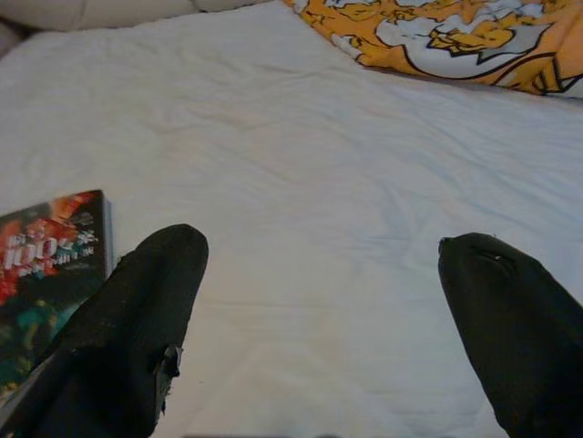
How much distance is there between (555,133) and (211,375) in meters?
0.461

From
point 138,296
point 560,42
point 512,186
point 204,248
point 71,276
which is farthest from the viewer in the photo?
point 560,42

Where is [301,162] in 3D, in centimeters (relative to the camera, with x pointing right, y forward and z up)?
(0.7, 44.0, 7.0)

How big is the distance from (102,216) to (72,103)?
1.187 ft

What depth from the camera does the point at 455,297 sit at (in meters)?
0.092

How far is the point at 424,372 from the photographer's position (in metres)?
0.255

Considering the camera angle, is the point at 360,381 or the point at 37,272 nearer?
the point at 360,381

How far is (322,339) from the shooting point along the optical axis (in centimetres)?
27.5

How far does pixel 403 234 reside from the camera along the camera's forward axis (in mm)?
344

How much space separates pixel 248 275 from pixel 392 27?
645 millimetres

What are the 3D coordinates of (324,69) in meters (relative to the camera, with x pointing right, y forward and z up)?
(0.050, 0.637, 0.262)

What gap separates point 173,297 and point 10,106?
0.734 meters

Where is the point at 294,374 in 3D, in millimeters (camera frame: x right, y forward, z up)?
(-1, 259, -106)

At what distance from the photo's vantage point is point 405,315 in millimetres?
285

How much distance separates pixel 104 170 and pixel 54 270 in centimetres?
17.6

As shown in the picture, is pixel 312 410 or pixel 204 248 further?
pixel 312 410

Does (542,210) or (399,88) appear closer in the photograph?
(542,210)

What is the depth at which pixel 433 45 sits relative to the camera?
0.557m

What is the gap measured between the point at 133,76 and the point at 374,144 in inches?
19.18

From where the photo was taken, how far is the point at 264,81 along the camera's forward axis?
620 millimetres

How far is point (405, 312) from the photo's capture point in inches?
11.27

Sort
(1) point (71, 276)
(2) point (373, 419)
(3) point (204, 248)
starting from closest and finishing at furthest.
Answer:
(3) point (204, 248) < (2) point (373, 419) < (1) point (71, 276)

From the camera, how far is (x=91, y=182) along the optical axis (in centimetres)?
43.8
